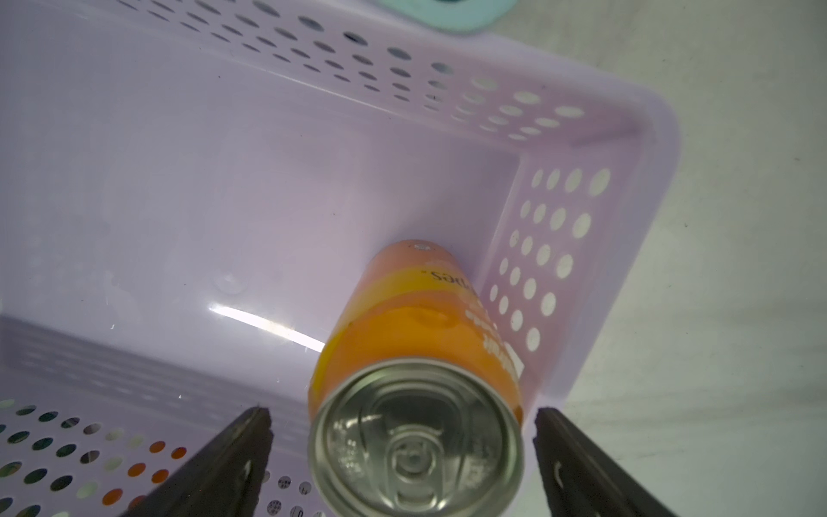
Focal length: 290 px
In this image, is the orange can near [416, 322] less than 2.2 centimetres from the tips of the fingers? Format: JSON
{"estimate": false}
